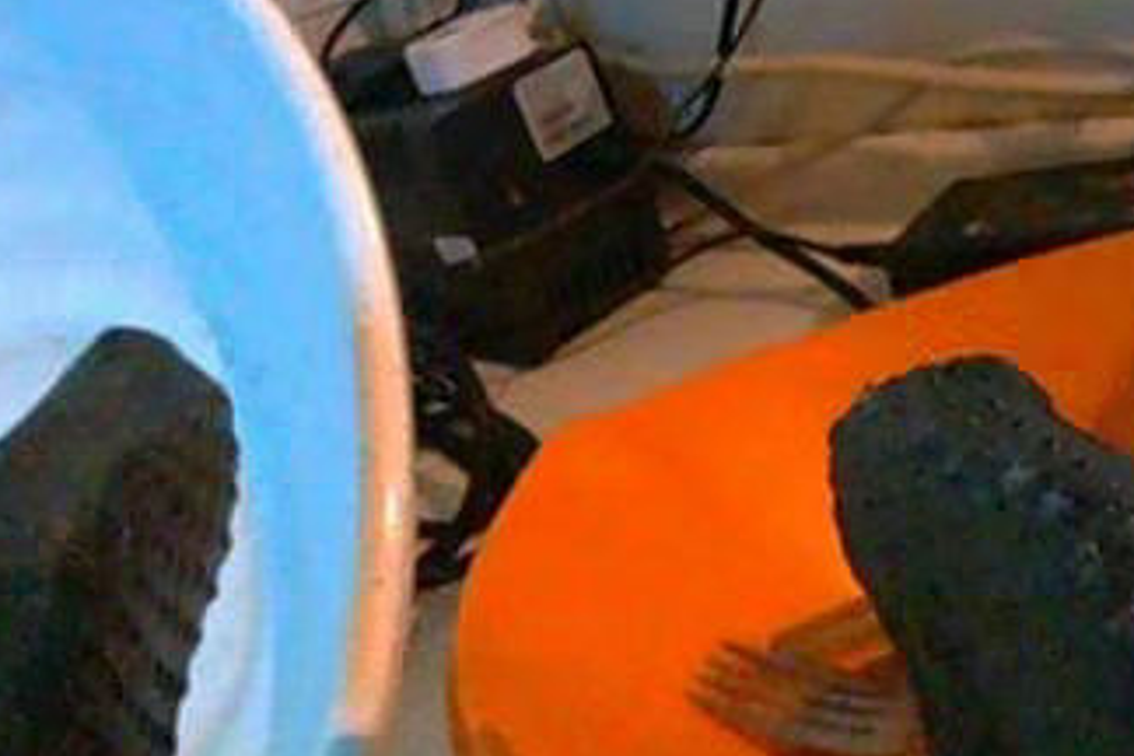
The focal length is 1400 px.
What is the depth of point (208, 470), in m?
0.098
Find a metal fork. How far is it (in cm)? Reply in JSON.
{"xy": [782, 698], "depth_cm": 28.0}
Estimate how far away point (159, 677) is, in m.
0.084
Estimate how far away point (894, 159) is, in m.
0.490
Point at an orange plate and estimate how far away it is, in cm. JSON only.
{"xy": [663, 526], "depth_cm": 31.2}
